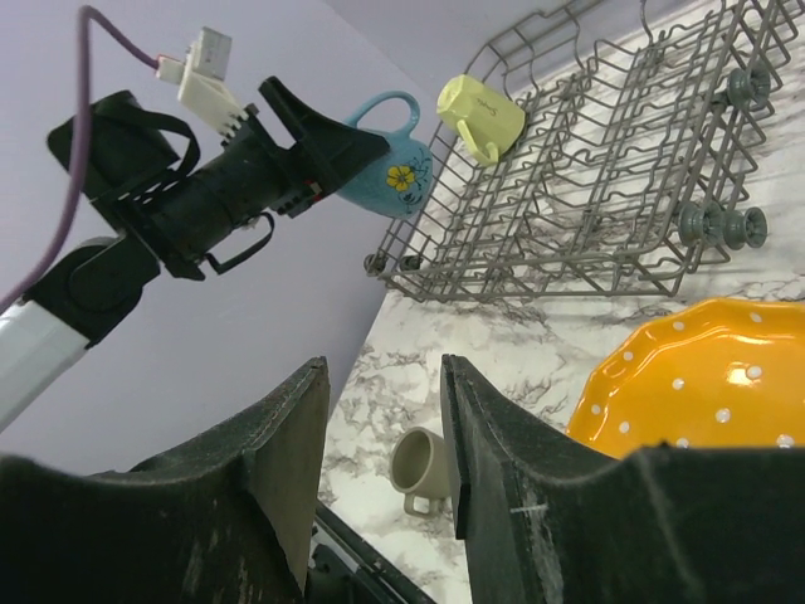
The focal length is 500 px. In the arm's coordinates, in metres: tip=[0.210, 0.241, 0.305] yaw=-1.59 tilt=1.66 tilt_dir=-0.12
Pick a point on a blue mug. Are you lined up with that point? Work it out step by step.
Blue mug: at (393, 188)
Going straight down, the gripper lands at: (778, 591)
Offset right in the picture: about -0.092 m
Offset up in the picture: about 0.325 m
Picture right, in the arm's axes = (cos(yaw), sin(yaw)) = (cos(-1.59), sin(-1.59)) = (-0.019, -1.000)
Picture up, in the arm's axes = (-sin(yaw), cos(yaw)) = (1.000, -0.019)
Move = offset right * picture right + offset up * picture up = -0.092 * (-0.019, -1.000) + 0.325 * (1.000, -0.019) = (0.327, 0.086) m
New position = tip + move = (0.210, 0.241) + (0.327, 0.086) = (0.537, 0.327) m
Distance to move = sqrt(0.327^2 + 0.086^2) = 0.338 m
Lined up (within 0.02 m)? 0.338 >= 0.02, so no
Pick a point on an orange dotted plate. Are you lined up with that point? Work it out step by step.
Orange dotted plate: at (708, 376)
Going straight down, the gripper lands at: (778, 591)
Offset right in the picture: about 0.035 m (as if seen from straight overhead; perspective puts the point's pixel left of the landing spot)
Offset up in the picture: about 0.106 m
Picture right, in the arm's axes = (cos(yaw), sin(yaw)) = (cos(-1.59), sin(-1.59)) = (-0.019, -1.000)
Picture up, in the arm's axes = (-sin(yaw), cos(yaw)) = (1.000, -0.019)
Move = offset right * picture right + offset up * picture up = 0.035 * (-0.019, -1.000) + 0.106 * (1.000, -0.019) = (0.105, -0.037) m
New position = tip + move = (0.210, 0.241) + (0.105, -0.037) = (0.315, 0.204) m
Distance to move = sqrt(0.105^2 + (-0.037)^2) = 0.111 m
Lined up (within 0.02 m)? 0.111 >= 0.02, so no
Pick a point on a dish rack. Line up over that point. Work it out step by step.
Dish rack: at (619, 194)
Going straight down, the gripper lands at: (778, 591)
Offset right in the picture: about 0.045 m (as if seen from straight overhead; perspective puts the point's pixel left of the landing spot)
Offset up in the picture: about 0.353 m
Picture right, in the arm's axes = (cos(yaw), sin(yaw)) = (cos(-1.59), sin(-1.59)) = (-0.019, -1.000)
Picture up, in the arm's axes = (-sin(yaw), cos(yaw)) = (1.000, -0.019)
Move = offset right * picture right + offset up * picture up = 0.045 * (-0.019, -1.000) + 0.353 * (1.000, -0.019) = (0.352, -0.052) m
New position = tip + move = (0.210, 0.241) + (0.352, -0.052) = (0.562, 0.189) m
Distance to move = sqrt(0.352^2 + (-0.052)^2) = 0.356 m
Lined up to begin with (within 0.02 m)? 0.356 >= 0.02, so no
